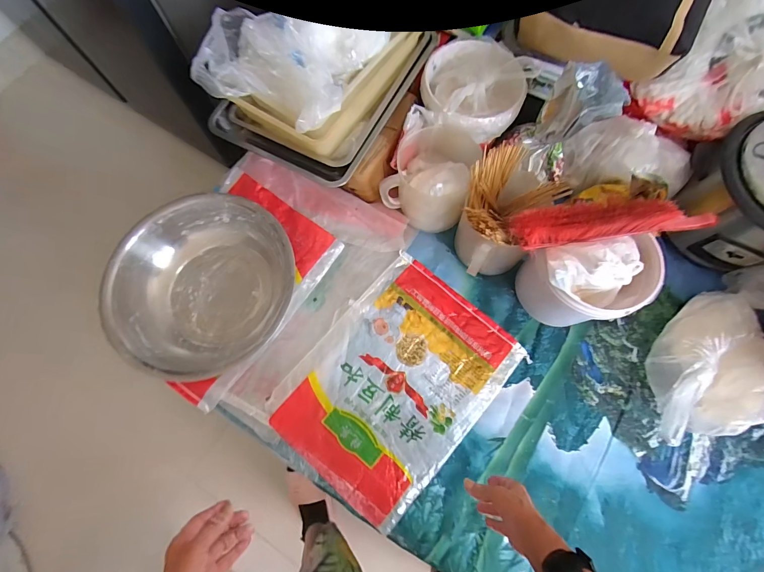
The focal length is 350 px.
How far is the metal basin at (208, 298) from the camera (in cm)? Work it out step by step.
Endpoints: (99, 287), (294, 287)
True size ≈ 41.6 cm
Apparent size = 294 - 99 = 195 px
Distance from the camera = focal length * true size / apparent size = 350 * 41.6 / 195 = 74.7 cm
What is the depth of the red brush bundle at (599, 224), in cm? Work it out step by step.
Endpoints: (511, 239), (715, 214)
True size ≈ 35.1 cm
Apparent size = sqrt((715 - 511)^2 + (239 - 214)^2) = 206 px
Distance from the camera = focal length * true size / apparent size = 350 * 35.1 / 206 = 59.6 cm
